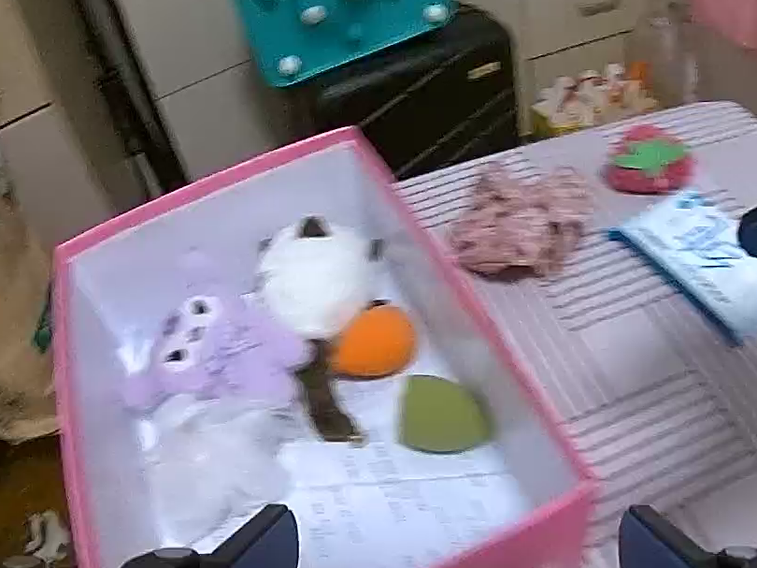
Splitting the image with a vertical line between the white round plush near (309, 274) and the small red strawberry plush near (650, 162), is the small red strawberry plush near (650, 162) in the left or right part?
right

If crop_x is updated from the orange ball near (375, 344)'s center x to the blue-and-white packet near (711, 269)'s center x, does the crop move toward the right or left?
right

After rotating the picture a whole turn, is the green ball near (440, 415) on the right or left of the blue-and-white packet near (711, 269)?
left

If this photo were flipped horizontally, left to right, would the purple plush near (221, 358) be on the right or left side of the small red strawberry plush near (650, 162)?
right

On the horizontal interval spanning the centers of the green ball near (440, 415) and the purple plush near (221, 358), which end, left or right, is the purple plush near (221, 358) at?
left

